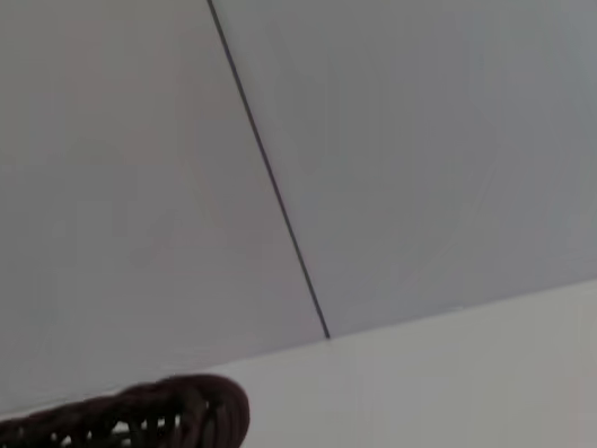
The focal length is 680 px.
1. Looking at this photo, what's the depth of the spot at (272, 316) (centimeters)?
Roughly 62.3cm.
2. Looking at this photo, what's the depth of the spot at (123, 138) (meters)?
Depth: 0.585m.
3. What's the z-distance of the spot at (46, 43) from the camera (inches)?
Looks like 22.4in.
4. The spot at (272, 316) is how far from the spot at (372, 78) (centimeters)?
~23.2cm
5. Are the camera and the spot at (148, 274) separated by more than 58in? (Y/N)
N
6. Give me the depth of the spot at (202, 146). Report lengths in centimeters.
Looks like 57.7cm.
